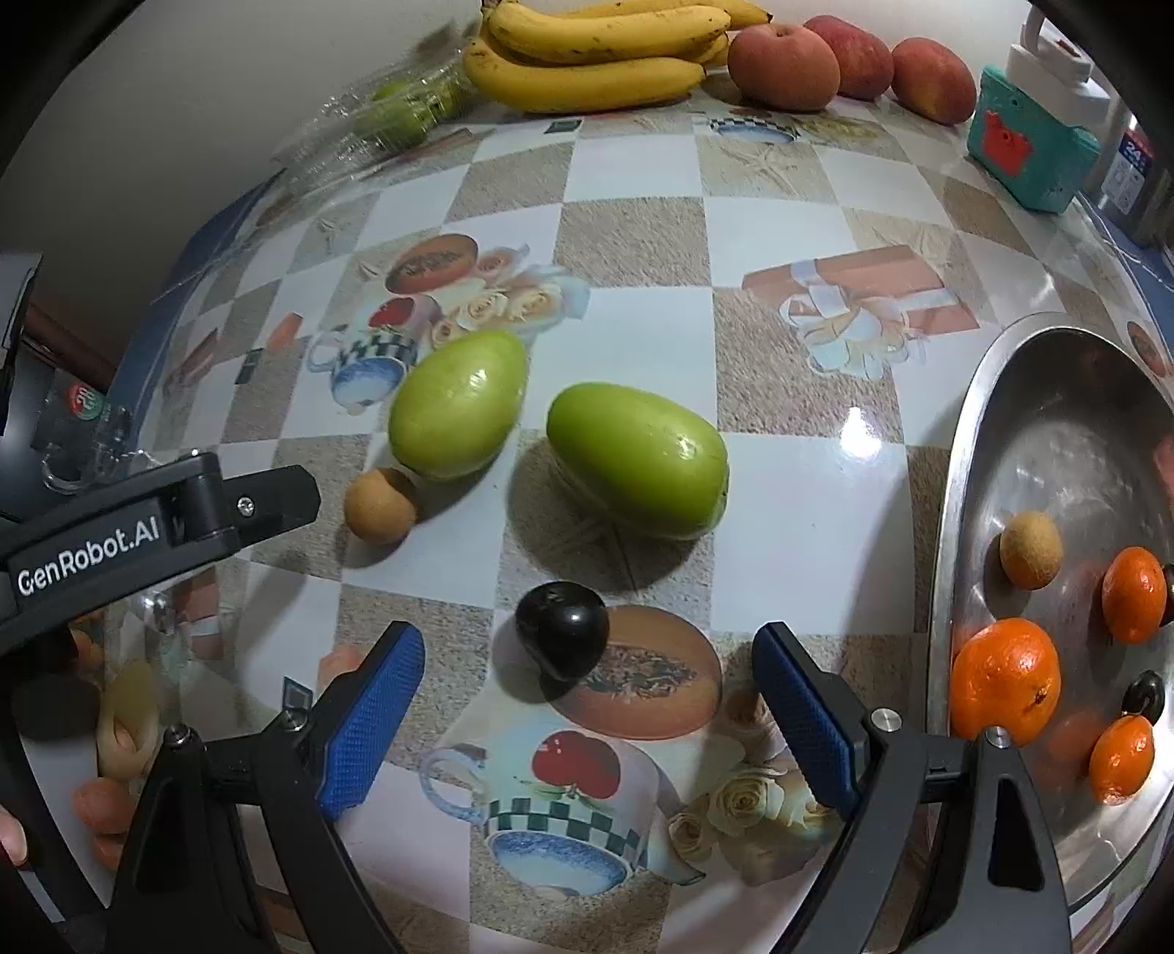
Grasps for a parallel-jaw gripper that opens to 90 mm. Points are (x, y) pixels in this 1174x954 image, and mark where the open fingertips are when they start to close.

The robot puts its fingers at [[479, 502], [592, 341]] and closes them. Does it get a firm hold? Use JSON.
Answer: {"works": false, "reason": "slips"}

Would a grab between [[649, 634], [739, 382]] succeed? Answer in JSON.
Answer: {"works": true}

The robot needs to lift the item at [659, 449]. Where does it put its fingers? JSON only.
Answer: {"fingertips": [[597, 561], [673, 393]]}

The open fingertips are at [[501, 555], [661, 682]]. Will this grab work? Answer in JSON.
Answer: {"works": true}

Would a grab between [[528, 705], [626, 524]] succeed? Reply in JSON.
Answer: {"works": false, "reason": "blocked"}

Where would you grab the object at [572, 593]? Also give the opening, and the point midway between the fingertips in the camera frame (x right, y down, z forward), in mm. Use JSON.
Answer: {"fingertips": [[566, 549], [569, 718]], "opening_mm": 50, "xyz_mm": [-5, 37, 125]}

